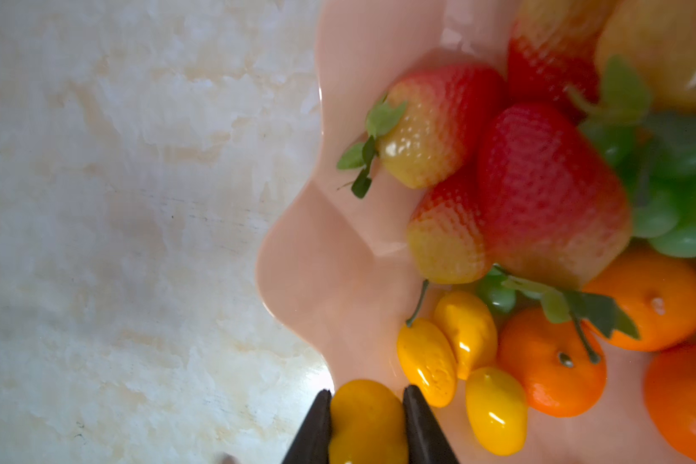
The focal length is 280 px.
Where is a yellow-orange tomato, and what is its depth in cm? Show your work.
Location: (367, 439)
Endpoints: (330, 442), (406, 442)
Apparent span = 406 − 330 = 76 px
Real span ≈ 2.1 cm
Depth = focal length × real span ÷ apparent span = 280 × 2.1 ÷ 76 = 7.7 cm
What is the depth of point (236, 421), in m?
0.216
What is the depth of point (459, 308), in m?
0.132
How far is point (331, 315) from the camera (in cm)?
13.3
